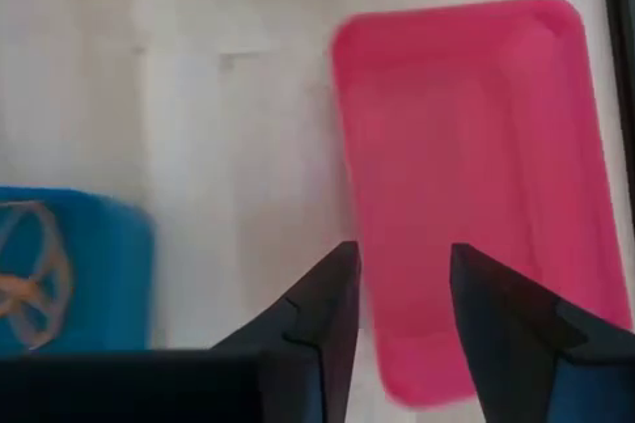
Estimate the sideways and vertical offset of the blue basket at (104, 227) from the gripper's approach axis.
left 16.1 centimeters / down 4.9 centimeters
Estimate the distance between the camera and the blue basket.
24.2 centimeters
